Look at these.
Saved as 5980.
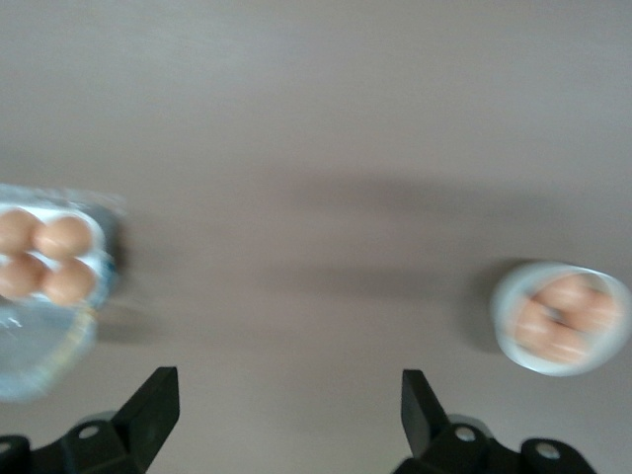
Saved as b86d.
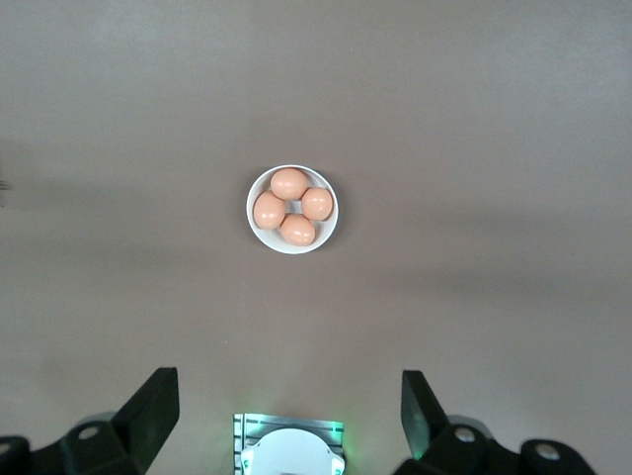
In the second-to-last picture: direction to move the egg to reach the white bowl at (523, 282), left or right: right
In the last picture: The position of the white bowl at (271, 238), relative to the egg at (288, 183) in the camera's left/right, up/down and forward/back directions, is 3 centimetres left, 7 centimetres down and 4 centimetres forward.
